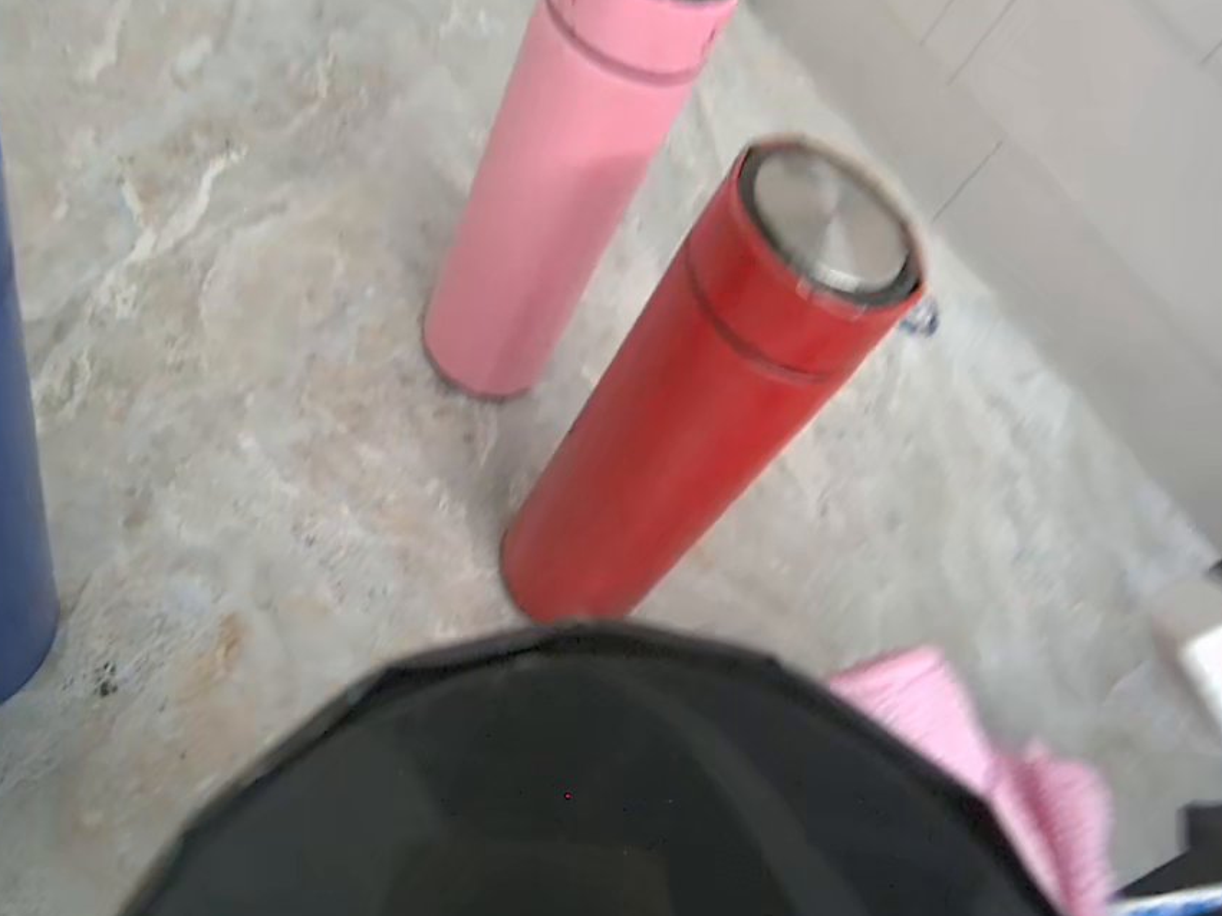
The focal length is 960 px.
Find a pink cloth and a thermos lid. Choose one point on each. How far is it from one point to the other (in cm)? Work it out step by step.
Pink cloth: pixel (1048, 798), depth ≈ 25.3 cm
Thermos lid: pixel (829, 218), depth ≈ 26.8 cm
Difference in the image plane ≈ 15.4 cm
Depth difference = 26.8 - 25.3 = 1.5 cm
Distance = √(difference in the image plane² + depth difference²) = √(15.4² + 1.5²) = 15.5 cm
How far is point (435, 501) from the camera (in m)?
0.423
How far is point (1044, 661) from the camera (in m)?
0.494
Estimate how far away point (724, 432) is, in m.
0.296
